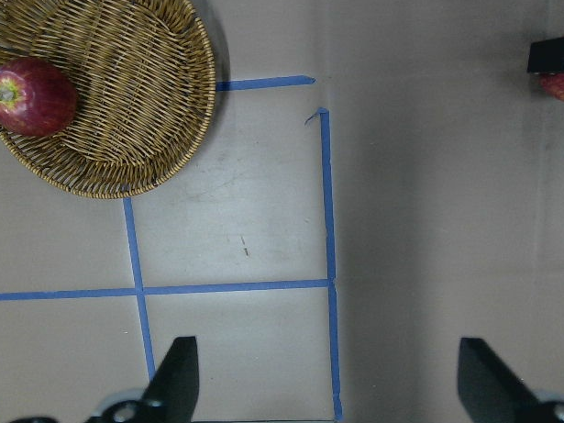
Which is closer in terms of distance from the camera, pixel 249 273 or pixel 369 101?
pixel 369 101

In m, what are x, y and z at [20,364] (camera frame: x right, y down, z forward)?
(-0.351, 0.206, 0.580)

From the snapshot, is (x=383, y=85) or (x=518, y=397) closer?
(x=518, y=397)

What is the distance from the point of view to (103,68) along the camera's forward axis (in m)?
0.473

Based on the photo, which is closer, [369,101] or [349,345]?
[369,101]

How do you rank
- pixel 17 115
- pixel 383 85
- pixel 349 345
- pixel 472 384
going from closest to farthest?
pixel 472 384 < pixel 17 115 < pixel 383 85 < pixel 349 345

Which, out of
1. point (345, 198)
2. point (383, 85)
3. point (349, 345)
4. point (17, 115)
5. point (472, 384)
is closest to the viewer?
point (472, 384)

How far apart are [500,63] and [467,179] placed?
127 mm

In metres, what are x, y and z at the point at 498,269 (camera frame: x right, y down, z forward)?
(0.258, 0.069, 0.505)

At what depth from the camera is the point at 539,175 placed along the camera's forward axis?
0.475m

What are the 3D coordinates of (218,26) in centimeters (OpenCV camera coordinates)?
(-6.8, -19.9, 46.0)

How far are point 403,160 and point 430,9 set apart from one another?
0.159m

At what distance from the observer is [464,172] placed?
0.480 metres

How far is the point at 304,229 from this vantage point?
0.509m

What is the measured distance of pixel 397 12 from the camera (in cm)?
44.5

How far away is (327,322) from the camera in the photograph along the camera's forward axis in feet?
1.757

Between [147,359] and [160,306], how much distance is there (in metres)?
0.079

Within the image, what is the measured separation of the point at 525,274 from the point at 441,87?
24.4cm

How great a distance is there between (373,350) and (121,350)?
12.86 inches

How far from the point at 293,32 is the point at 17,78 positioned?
27.5 cm

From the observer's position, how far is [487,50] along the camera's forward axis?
0.448 meters

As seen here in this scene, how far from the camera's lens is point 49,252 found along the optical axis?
0.536 meters

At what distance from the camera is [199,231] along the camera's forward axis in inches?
20.38
